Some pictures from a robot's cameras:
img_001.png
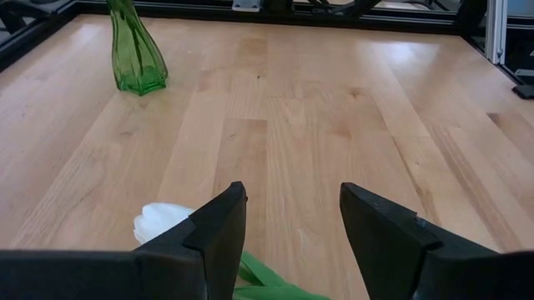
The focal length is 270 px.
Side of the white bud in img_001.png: left.
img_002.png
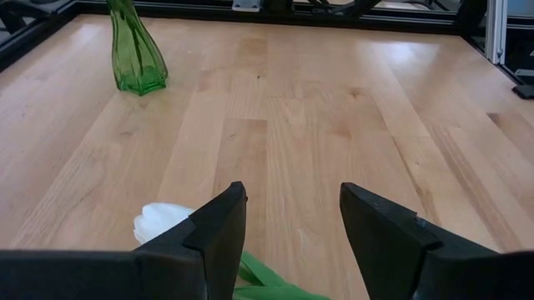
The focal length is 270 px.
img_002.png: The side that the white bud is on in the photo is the left.
